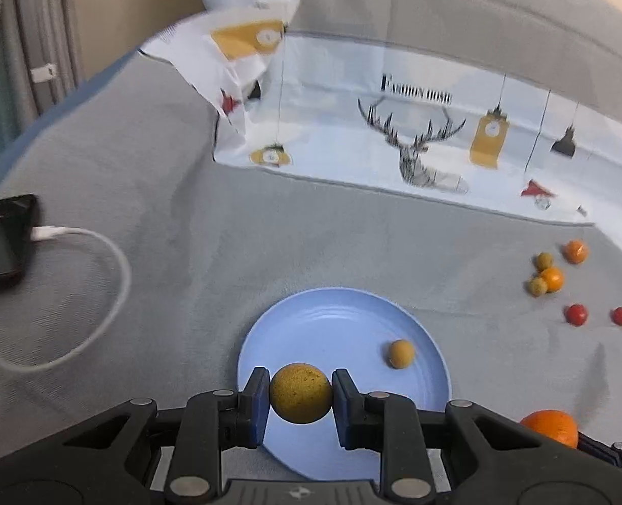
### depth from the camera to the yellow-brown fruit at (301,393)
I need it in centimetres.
12.1

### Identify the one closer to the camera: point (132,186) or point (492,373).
point (132,186)

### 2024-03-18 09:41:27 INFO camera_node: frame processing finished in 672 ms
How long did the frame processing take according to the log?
The frame processing took 672 ms.

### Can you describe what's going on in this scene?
A black gripper is holding a small round yellow-brown object above a light blue plate on a grey cloth surface. Another small round object is already on the plate, and more small orange, yellowish and red ones are scattered to the right. A printed white cloth or sheet lies toward the back, and a dark device with a white cable is on the left.

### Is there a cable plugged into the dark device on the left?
Yes, a white one.

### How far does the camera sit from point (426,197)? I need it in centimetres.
54.7

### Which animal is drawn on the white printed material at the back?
It shows a deer with large antlers.

